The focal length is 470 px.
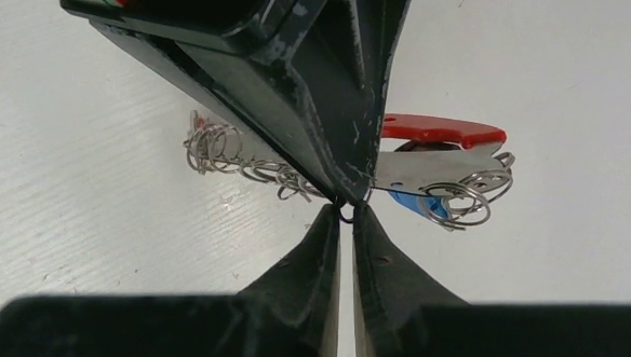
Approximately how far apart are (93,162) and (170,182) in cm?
4.7

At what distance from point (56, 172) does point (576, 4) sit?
1.344 ft

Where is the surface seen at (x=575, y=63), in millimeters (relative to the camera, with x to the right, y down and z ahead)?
(223, -99, 379)

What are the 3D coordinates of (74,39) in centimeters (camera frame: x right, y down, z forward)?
(-14.4, -8.4, 28.5)

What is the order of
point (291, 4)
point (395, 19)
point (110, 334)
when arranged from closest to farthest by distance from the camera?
point (110, 334) → point (291, 4) → point (395, 19)

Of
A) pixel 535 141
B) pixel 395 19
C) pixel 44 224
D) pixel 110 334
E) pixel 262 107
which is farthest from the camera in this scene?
pixel 535 141

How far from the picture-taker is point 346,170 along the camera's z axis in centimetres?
12.1

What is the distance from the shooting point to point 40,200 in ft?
0.979

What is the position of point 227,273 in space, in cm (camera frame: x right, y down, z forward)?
(-6.1, 6.7, 33.7)

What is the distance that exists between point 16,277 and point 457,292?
31.9 cm

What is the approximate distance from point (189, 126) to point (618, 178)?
1.254ft

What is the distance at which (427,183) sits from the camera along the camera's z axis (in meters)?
0.144

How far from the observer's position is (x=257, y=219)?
335mm

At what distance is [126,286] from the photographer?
1.055ft

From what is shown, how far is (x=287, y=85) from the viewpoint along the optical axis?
0.253ft

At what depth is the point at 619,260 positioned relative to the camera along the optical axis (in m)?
0.435

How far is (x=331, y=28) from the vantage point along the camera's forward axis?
9.4 cm

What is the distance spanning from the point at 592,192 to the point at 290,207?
0.282m

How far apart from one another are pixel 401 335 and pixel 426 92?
0.329m

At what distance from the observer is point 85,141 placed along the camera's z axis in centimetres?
29.8

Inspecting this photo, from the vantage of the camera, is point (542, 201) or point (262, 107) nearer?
point (262, 107)

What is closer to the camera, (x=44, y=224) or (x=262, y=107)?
(x=262, y=107)

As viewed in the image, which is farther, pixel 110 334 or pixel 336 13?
pixel 336 13
